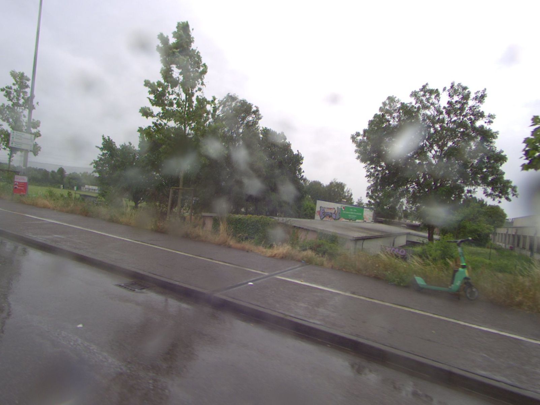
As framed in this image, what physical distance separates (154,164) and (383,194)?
32.1 meters

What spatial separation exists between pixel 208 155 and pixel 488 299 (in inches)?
376

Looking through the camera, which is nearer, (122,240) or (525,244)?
(122,240)

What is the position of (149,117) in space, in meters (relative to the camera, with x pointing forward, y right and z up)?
(12.66, -4.62, 3.09)

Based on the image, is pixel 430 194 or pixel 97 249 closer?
pixel 97 249

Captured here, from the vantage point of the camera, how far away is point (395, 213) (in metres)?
30.1

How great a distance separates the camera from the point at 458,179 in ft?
98.4

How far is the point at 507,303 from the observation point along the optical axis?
6.74 m

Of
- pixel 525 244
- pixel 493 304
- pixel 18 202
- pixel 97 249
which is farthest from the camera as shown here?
pixel 525 244

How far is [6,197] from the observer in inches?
661

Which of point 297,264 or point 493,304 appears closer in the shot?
point 493,304

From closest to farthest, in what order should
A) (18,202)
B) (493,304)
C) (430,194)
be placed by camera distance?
(493,304) → (18,202) → (430,194)

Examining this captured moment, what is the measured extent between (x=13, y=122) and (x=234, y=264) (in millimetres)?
19768

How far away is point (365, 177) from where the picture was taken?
3217 cm

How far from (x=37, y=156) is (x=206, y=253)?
708 inches

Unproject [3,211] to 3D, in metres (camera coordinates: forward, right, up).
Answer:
(12.16, -9.97, -0.31)

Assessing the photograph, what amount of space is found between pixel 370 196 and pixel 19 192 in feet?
95.3

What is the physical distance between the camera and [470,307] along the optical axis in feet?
20.4

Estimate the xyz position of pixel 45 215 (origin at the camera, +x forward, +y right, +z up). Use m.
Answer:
(12.21, -8.41, -0.48)

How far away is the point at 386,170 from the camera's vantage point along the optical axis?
31914mm

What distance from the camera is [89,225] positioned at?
11045mm

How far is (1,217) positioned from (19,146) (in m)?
7.10

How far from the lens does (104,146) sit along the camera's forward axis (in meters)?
50.7
